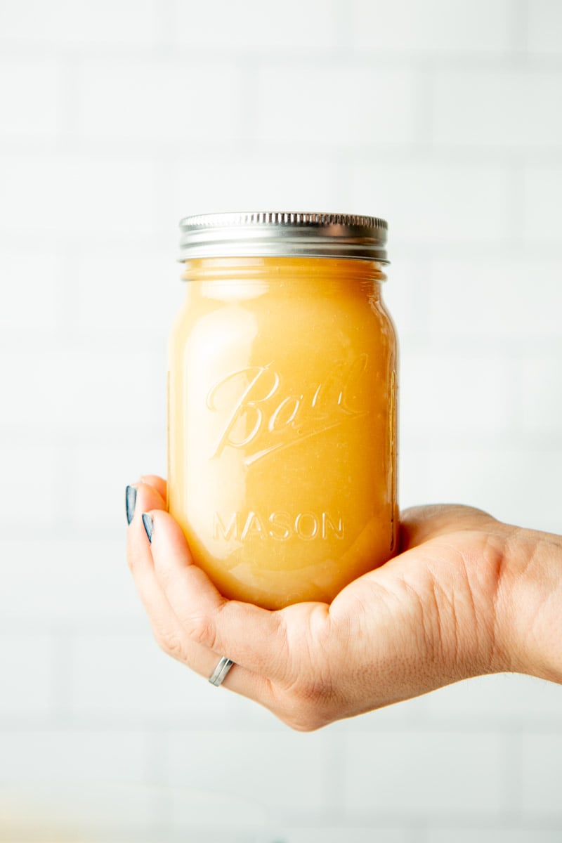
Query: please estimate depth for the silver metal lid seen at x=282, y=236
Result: 664 mm.
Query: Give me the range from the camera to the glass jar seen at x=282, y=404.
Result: 662 mm.
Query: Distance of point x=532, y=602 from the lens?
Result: 673 mm.
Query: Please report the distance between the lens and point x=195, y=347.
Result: 676 mm.
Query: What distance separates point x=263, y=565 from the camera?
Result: 673 mm.
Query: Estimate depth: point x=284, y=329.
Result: 662 mm.
